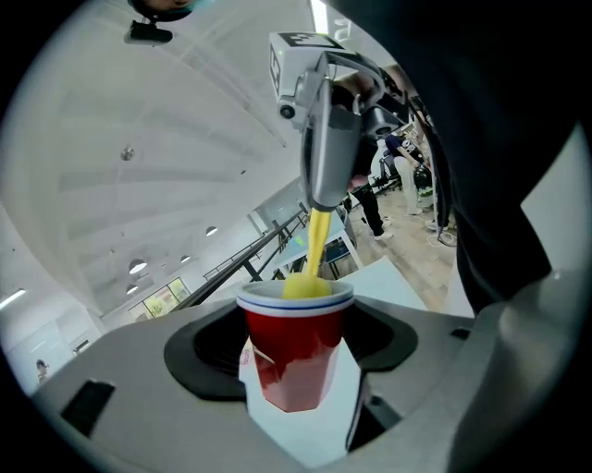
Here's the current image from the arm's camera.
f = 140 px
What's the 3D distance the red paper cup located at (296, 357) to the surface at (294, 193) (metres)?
5.78 m
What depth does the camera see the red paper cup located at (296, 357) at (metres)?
0.06 m
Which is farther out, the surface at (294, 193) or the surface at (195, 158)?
the surface at (294, 193)
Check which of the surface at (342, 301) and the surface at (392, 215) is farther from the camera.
the surface at (392, 215)
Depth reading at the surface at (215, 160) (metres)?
3.45 m
